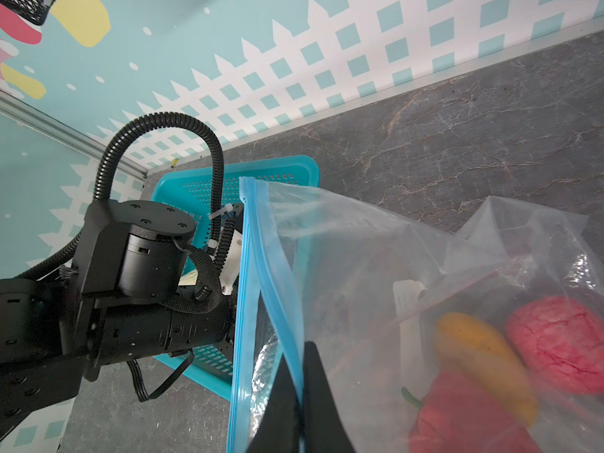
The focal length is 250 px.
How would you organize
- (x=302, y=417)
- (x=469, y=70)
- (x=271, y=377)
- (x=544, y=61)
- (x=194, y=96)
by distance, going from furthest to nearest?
(x=194, y=96) → (x=469, y=70) → (x=544, y=61) → (x=271, y=377) → (x=302, y=417)

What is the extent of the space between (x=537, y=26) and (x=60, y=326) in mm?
601

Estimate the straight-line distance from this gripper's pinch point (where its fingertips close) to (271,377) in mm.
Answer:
18

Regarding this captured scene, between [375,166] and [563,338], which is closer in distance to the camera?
[563,338]

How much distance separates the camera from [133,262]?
181mm

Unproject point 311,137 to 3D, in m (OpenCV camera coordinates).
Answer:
(0.017, -0.154, 0.462)

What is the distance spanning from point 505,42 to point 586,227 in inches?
10.54

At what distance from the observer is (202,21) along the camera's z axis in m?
0.370

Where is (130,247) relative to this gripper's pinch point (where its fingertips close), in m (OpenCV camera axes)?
(-0.120, -0.033, 0.083)

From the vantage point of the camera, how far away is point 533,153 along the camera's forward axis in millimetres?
286

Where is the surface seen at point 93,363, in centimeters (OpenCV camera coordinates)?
(-15.9, 9.8, 19.7)

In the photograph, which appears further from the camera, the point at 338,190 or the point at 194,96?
the point at 194,96

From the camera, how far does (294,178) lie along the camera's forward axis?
343mm

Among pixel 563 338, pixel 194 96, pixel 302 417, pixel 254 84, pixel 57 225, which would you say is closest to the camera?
pixel 302 417

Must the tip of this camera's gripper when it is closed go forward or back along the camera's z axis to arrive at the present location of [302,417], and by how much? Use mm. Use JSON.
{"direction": "back", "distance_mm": 25}

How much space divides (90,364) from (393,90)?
49.8 cm

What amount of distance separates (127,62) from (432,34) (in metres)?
0.514

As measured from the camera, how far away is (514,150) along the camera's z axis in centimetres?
29.6

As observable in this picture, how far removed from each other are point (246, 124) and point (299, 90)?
6.15 inches

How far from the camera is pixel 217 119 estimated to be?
55.7 centimetres

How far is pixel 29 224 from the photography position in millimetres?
583

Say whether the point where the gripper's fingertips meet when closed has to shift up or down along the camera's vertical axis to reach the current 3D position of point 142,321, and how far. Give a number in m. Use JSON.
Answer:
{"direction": "down", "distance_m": 0.025}

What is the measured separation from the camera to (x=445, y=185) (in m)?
0.322

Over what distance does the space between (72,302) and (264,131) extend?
0.472 meters

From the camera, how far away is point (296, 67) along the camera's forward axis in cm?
42.1

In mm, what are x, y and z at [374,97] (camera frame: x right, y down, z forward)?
(126, -213, 437)

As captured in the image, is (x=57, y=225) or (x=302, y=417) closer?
(x=302, y=417)
